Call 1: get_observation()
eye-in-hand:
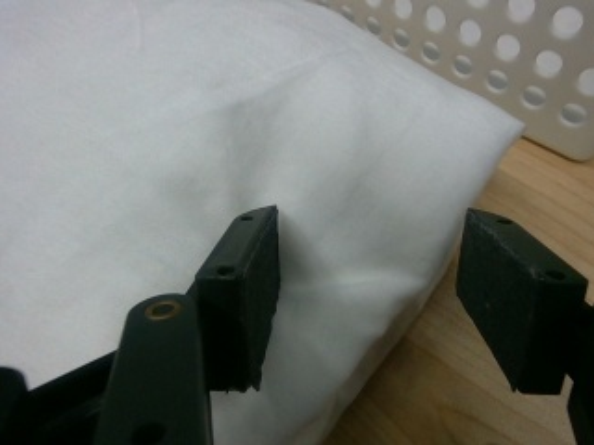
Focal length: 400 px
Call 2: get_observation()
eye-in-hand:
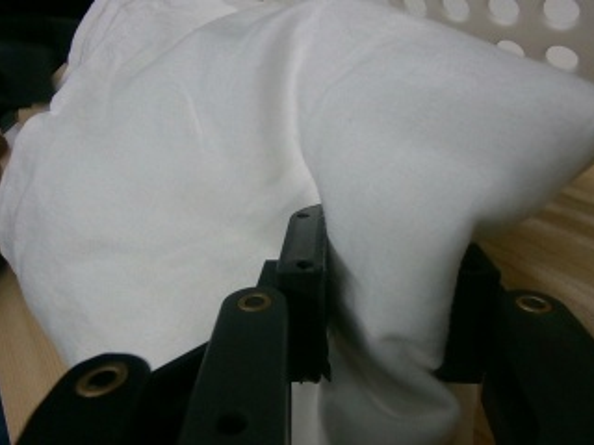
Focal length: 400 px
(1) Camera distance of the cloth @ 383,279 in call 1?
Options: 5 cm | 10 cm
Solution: 10 cm
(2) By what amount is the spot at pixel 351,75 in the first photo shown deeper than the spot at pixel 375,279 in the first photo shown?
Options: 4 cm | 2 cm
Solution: 4 cm
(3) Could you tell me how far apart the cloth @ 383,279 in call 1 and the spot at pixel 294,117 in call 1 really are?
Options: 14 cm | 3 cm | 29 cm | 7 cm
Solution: 7 cm
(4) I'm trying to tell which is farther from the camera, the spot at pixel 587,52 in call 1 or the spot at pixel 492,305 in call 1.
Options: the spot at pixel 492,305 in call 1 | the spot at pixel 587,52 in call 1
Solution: the spot at pixel 587,52 in call 1
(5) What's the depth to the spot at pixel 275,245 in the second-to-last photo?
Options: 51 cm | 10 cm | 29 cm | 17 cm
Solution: 10 cm
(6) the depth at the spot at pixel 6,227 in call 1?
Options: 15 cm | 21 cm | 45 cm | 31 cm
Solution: 15 cm
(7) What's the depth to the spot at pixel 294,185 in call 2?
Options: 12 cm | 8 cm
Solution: 12 cm
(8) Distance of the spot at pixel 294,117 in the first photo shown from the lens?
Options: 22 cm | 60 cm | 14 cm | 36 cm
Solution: 14 cm
